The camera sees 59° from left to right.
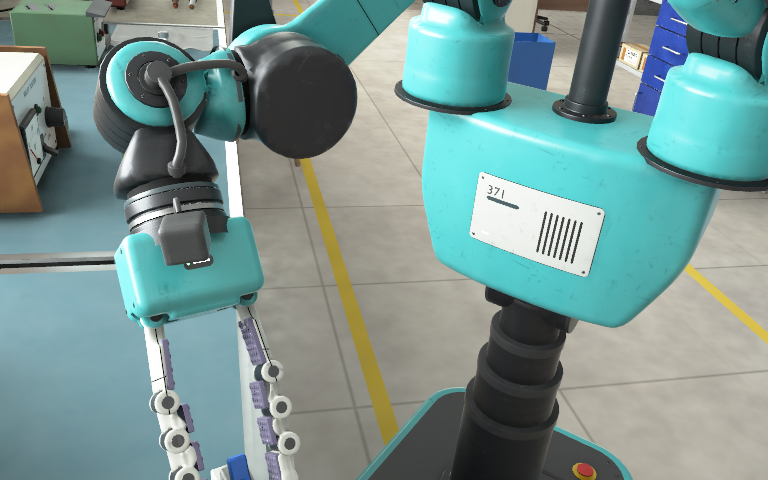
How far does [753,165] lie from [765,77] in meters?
0.097

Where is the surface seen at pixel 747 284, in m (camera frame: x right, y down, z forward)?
(1.389, 0.170, 2.617)

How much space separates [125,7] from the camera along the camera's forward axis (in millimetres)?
1946

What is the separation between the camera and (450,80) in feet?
3.015

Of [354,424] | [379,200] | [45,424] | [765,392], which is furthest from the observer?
[379,200]

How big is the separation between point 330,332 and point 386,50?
371.9 cm

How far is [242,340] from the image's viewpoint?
67.5cm

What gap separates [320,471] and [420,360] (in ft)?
1.696

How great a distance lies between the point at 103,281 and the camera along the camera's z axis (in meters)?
0.742

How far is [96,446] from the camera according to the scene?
0.541 m

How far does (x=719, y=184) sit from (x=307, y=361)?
4.655 feet

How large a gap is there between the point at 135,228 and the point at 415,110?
3.787m

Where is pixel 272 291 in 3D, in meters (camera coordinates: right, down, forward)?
(-0.373, 0.172, 2.291)

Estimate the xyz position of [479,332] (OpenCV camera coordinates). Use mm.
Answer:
(305, 296, 2190)

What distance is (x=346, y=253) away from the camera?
2555 mm

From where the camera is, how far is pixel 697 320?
2.365m

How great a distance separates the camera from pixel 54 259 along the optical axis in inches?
30.48

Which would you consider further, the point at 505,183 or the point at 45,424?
the point at 505,183

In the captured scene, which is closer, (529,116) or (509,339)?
(529,116)

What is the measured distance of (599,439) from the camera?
1815 millimetres

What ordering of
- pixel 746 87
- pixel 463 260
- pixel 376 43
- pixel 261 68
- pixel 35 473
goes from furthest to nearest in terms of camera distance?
pixel 376 43 > pixel 463 260 > pixel 746 87 > pixel 35 473 > pixel 261 68

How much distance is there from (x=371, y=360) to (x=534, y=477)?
2.866ft

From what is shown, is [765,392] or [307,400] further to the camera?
[765,392]
